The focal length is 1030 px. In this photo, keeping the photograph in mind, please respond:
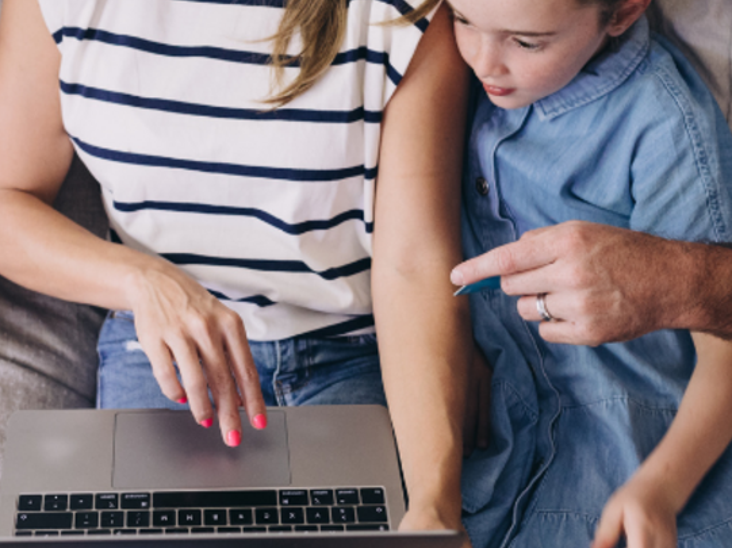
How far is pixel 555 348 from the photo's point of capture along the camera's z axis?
1.33 meters

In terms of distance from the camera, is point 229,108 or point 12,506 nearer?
point 12,506

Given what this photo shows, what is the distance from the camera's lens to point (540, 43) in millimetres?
1159

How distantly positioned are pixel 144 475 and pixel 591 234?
1.71 ft

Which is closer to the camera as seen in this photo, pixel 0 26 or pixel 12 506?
pixel 12 506

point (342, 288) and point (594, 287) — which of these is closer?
point (594, 287)

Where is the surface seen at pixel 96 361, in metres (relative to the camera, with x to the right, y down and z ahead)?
(-0.40, 0.13, 1.49)

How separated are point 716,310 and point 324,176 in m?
0.45

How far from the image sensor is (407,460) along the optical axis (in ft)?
3.87

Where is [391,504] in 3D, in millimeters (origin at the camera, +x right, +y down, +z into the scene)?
(24, 236, 1080)

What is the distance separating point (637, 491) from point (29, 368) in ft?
2.66

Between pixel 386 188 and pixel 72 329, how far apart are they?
54 centimetres

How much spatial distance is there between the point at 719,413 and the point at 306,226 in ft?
1.68

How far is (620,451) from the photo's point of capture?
124cm

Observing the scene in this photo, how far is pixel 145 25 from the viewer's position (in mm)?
1195

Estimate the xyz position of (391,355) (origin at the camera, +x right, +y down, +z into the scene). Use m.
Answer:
(0.03, 0.10, 1.23)

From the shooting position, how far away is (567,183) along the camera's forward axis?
1275 mm

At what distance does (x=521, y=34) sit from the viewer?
1147mm

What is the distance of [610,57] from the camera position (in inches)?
49.1

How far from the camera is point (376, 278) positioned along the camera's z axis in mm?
1259

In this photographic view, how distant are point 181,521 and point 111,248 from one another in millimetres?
362
